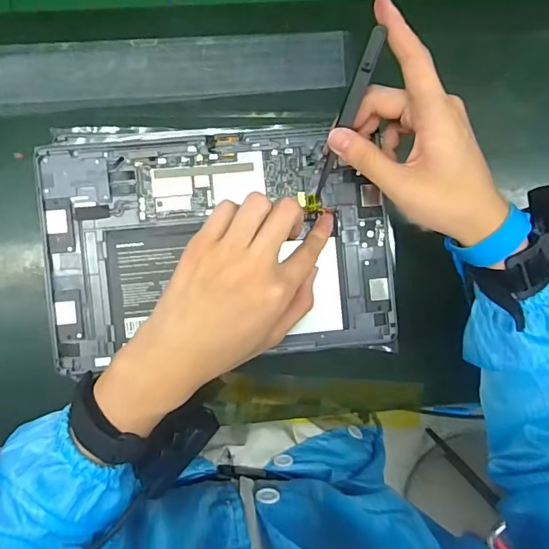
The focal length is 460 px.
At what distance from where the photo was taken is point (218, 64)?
0.423 metres

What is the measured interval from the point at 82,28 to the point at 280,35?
187 millimetres

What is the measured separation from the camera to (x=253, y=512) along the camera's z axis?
1.164ft

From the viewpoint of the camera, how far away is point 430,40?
1.417 ft

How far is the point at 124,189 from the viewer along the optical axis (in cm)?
34.0

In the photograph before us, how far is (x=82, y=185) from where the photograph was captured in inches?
13.26

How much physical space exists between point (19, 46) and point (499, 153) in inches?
18.13

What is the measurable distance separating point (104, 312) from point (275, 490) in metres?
0.207

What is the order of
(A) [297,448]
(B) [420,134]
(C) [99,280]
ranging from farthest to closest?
(A) [297,448] > (C) [99,280] > (B) [420,134]

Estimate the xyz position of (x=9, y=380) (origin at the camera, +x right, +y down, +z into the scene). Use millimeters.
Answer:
(-244, 98, 421)

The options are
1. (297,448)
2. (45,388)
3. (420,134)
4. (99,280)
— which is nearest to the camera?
(420,134)

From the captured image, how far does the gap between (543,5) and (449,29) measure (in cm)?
10.1

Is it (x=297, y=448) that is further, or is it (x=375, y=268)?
(x=297, y=448)

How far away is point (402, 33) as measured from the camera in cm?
27.8

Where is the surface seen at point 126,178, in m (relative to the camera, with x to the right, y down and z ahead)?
(-0.110, -0.071, 0.339)

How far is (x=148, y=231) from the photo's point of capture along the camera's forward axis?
34.2 cm

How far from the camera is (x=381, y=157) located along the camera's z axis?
29.7 centimetres

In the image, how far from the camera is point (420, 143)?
0.285 meters

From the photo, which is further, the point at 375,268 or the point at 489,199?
the point at 375,268

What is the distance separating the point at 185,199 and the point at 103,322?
11.0 cm

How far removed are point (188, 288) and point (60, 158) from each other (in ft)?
0.482

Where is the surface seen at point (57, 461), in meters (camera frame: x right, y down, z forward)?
(-0.142, 0.123, 0.301)

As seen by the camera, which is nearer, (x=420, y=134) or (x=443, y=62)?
(x=420, y=134)
